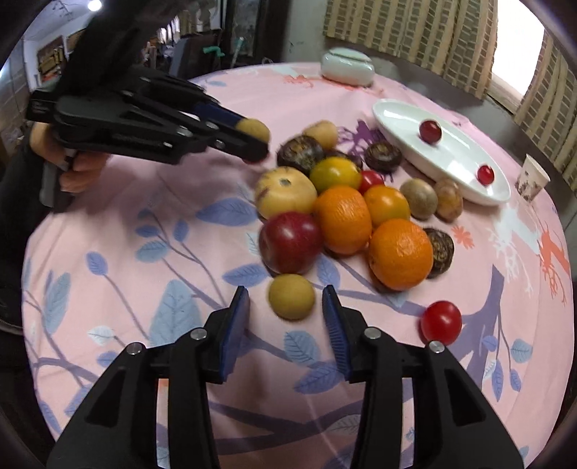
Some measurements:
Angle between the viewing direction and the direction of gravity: 37 degrees
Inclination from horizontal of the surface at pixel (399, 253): 35 degrees
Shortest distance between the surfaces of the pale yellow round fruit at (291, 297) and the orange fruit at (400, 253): 40 mm
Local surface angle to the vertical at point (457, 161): 86 degrees
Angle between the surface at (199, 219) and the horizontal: 0 degrees
